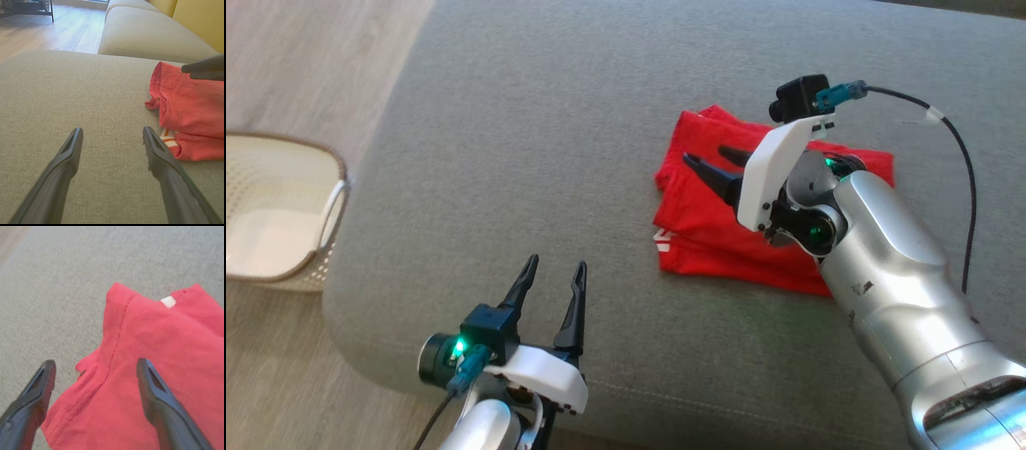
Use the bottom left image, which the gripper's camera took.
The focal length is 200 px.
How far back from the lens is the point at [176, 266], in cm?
19.1 cm
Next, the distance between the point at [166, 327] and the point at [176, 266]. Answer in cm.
6.2 cm
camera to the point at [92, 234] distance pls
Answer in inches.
11.2 in
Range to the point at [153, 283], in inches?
7.7 in
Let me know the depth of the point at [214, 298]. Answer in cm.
16.0 cm
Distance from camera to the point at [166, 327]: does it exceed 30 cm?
no
